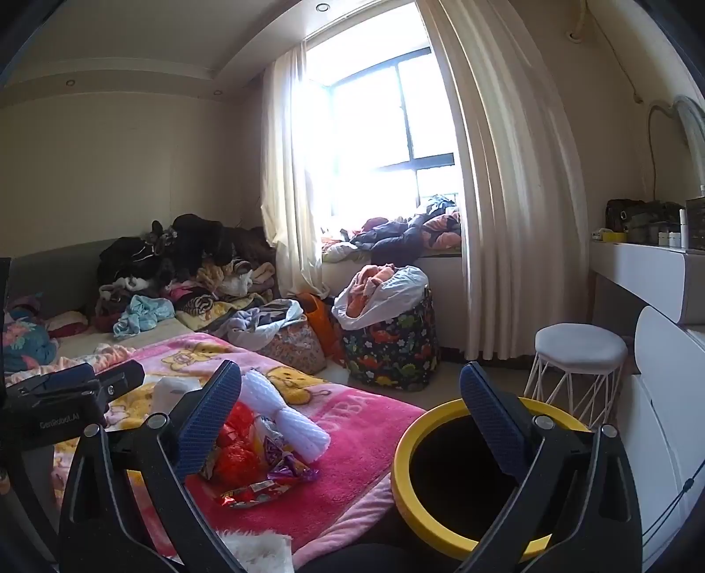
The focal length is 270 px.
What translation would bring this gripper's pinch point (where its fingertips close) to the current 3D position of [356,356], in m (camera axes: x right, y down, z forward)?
(0.028, 0.310, 1.254)

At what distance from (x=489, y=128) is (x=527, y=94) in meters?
0.312

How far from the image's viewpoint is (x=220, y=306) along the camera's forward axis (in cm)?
169.2

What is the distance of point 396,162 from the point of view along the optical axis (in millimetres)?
2260

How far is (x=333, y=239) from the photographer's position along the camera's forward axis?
2113mm

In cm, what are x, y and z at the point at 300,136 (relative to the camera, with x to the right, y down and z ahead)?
(-38.2, -116.1, 179.5)

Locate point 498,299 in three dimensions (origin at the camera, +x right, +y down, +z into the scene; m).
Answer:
(0.729, 0.048, 1.200)

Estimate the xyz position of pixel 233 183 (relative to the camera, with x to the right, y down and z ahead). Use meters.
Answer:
(-1.267, -1.152, 2.565)

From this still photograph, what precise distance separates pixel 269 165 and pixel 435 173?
4.539ft

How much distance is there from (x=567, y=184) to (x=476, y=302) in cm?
76.2

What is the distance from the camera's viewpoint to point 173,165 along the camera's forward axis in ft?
6.657

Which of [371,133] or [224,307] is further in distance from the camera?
[371,133]

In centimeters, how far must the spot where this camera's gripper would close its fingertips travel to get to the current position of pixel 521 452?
8.7

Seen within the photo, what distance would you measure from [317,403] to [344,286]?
4.949 feet

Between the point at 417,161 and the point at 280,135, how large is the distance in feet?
3.868

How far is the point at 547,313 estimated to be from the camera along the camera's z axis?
107.6 centimetres

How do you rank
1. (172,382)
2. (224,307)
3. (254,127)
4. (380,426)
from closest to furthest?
(172,382)
(380,426)
(224,307)
(254,127)

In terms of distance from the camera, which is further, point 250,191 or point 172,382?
point 250,191

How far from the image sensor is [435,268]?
148.1cm

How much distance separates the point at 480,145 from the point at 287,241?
4.702ft

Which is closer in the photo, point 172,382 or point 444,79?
point 172,382

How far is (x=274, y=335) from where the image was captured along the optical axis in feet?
4.727

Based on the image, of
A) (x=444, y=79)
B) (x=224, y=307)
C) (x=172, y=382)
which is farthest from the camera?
(x=224, y=307)

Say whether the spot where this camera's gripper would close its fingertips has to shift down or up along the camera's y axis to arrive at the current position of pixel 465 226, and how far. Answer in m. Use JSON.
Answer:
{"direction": "up", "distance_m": 0.345}

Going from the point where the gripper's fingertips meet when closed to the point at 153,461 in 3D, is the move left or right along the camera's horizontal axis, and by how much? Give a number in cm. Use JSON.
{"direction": "left", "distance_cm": 5.6}

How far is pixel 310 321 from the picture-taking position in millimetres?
1721

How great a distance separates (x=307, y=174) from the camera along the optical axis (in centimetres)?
184.8
